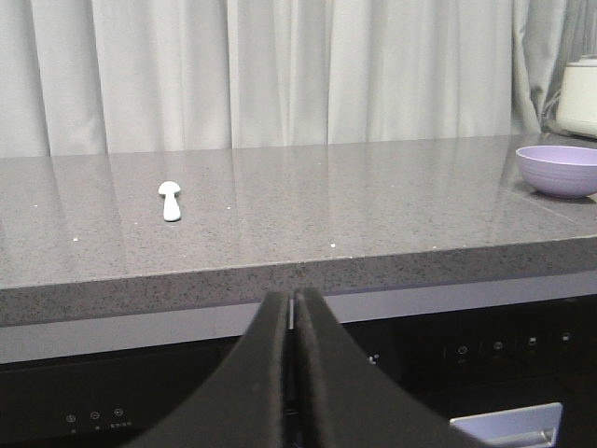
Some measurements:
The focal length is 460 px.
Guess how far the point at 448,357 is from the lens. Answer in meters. 0.561 meters or so.
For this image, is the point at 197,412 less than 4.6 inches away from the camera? Yes.
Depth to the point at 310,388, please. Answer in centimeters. I'd say 8.9 centimeters.
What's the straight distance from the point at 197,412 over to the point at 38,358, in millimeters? Somewhere around 477 millimeters.
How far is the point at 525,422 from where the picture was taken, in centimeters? Somewhere near 61.8 centimeters.
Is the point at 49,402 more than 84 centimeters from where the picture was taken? No.
